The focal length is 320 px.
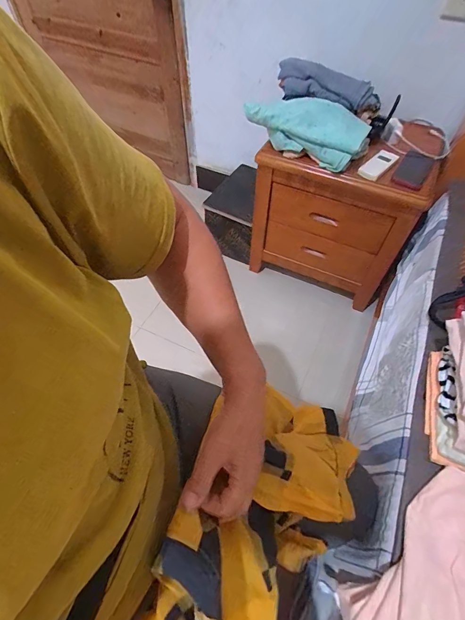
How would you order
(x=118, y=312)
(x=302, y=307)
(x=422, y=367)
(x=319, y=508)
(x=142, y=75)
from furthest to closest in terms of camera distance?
(x=142, y=75) > (x=302, y=307) > (x=422, y=367) > (x=319, y=508) > (x=118, y=312)

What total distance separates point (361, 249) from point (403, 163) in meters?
0.275

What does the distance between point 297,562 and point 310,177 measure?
876mm

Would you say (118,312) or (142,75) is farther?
(142,75)

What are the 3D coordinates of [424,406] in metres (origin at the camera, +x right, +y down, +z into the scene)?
(0.307, 0.153, 0.513)

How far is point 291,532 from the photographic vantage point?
1.436 feet

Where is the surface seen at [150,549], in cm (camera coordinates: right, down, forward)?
(-7.7, 22.6, 30.4)

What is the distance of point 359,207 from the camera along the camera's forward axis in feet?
2.949

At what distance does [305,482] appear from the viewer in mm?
393

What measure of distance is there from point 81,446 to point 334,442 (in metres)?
0.379

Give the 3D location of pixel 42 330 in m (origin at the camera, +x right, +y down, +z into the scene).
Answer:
(-0.098, 0.011, 0.165)

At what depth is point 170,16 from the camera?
118.9 centimetres

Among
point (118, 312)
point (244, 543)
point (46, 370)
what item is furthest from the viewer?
point (244, 543)

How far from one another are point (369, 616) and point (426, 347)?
413 millimetres

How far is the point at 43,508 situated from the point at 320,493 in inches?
13.58

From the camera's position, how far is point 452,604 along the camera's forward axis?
0.357 metres

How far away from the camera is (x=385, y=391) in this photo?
0.656 m

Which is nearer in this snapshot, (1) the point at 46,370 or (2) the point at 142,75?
(1) the point at 46,370

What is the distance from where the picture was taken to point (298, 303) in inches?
49.93

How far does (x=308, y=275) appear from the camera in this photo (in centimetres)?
120.8

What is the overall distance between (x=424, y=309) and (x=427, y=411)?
0.242m

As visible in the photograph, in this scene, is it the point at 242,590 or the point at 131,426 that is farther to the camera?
the point at 242,590

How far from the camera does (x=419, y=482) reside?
449 mm
